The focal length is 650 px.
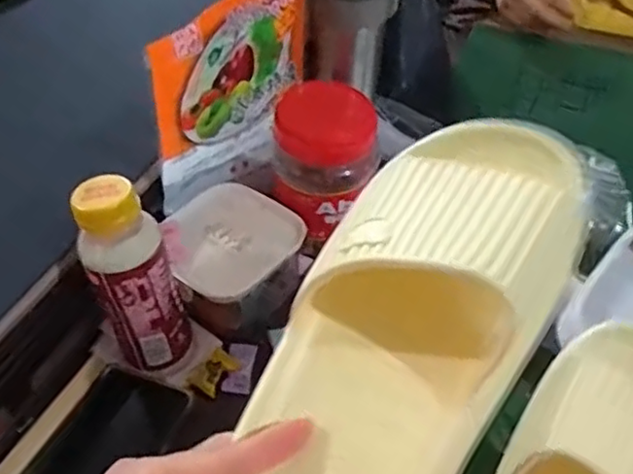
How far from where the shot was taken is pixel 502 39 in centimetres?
89.7

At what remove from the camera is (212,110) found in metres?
0.510

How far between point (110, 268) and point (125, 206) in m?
0.044

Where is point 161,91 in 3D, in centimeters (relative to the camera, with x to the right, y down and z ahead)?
(-11.1, -10.4, 45.8)

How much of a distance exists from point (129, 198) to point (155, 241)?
0.037 m

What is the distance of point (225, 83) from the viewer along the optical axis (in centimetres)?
50.5

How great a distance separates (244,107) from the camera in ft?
1.781

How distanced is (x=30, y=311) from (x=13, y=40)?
0.421 m

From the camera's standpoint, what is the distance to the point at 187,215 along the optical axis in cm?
55.5

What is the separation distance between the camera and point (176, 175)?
52.8 centimetres

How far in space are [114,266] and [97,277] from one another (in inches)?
0.54

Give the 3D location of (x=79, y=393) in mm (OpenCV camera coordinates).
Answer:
(-186, 123, 505)

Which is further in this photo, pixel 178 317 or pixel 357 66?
pixel 357 66

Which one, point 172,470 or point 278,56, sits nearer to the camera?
point 172,470

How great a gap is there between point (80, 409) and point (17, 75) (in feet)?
1.430

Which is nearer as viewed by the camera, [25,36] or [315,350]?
[315,350]

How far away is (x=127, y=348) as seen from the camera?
1.581 ft

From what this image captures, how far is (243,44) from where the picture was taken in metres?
0.505

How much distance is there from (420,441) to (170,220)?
1.114 ft

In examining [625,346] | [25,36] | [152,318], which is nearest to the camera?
[625,346]

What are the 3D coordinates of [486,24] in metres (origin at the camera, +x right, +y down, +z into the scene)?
(0.244, -0.305, 0.927)

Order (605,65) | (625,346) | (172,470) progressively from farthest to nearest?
(605,65) → (625,346) → (172,470)

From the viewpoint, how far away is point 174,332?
489mm
